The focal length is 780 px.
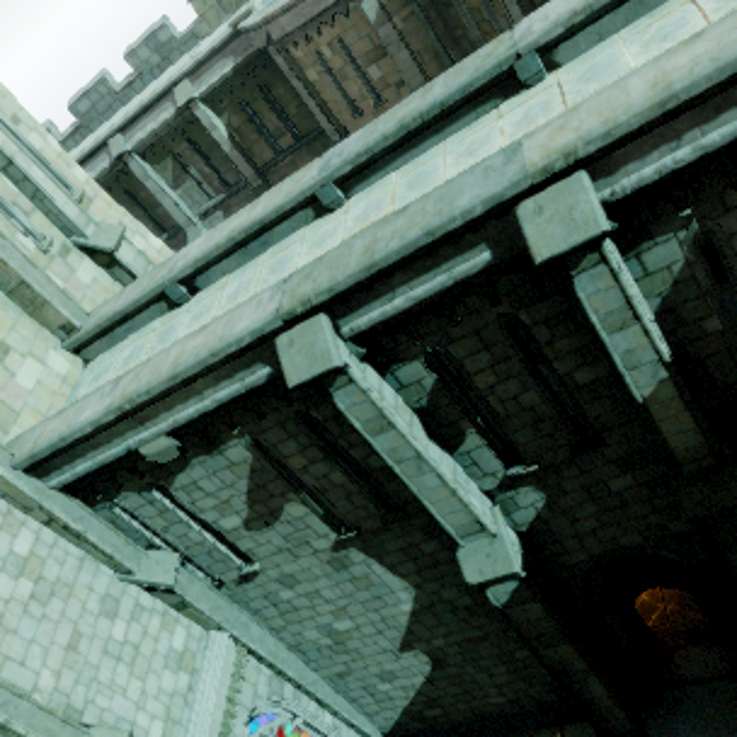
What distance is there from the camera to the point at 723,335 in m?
9.61

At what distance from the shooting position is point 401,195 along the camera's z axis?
1100 centimetres

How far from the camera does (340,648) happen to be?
14480 mm

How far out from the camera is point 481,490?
1161 centimetres

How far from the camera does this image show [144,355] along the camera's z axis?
505 inches

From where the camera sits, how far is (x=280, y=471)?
1164 centimetres

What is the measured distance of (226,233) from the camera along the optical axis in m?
12.6

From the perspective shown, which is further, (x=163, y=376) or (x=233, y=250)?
(x=233, y=250)

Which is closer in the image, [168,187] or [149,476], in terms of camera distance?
[149,476]

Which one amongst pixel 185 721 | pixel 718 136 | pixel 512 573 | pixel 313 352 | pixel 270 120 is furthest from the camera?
pixel 270 120

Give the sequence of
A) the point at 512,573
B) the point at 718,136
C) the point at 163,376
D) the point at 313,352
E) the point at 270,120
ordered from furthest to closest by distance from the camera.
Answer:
the point at 270,120
the point at 512,573
the point at 163,376
the point at 313,352
the point at 718,136

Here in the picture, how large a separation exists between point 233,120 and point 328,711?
74.1 ft

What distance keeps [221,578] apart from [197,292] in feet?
16.6

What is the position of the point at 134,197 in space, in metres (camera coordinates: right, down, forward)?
(-9.94, -7.06, 32.69)

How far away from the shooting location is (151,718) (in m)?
11.8

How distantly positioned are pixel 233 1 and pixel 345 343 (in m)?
25.8

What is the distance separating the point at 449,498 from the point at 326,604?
4.07 meters

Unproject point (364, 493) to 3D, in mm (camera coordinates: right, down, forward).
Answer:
(-97, 1945, 11787)

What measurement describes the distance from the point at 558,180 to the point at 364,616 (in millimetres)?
8770

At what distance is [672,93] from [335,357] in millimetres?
4212

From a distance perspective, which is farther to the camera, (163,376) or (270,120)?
(270,120)

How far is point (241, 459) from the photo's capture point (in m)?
11.5

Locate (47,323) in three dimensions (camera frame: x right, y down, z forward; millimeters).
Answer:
(-5921, -792, 13906)
